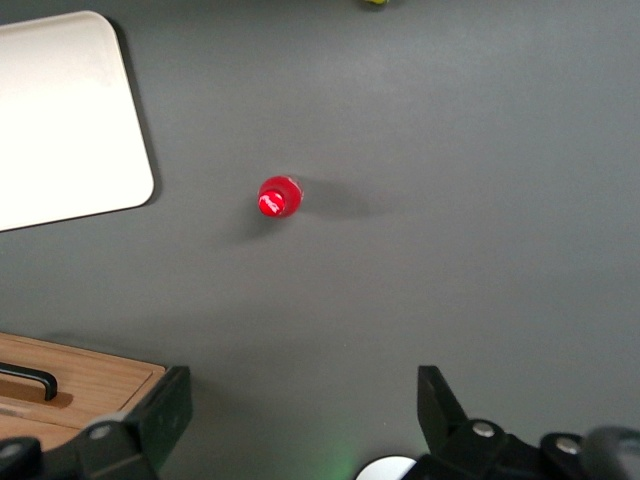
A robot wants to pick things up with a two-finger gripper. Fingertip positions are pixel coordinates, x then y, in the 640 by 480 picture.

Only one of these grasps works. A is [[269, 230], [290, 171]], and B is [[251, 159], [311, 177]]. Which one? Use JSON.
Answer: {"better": "A", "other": "misses"}

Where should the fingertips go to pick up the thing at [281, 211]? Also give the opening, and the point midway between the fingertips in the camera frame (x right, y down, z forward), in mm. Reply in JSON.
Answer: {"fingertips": [[262, 178], [295, 217]], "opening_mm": 64, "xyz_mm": [-57, -54, 487]}

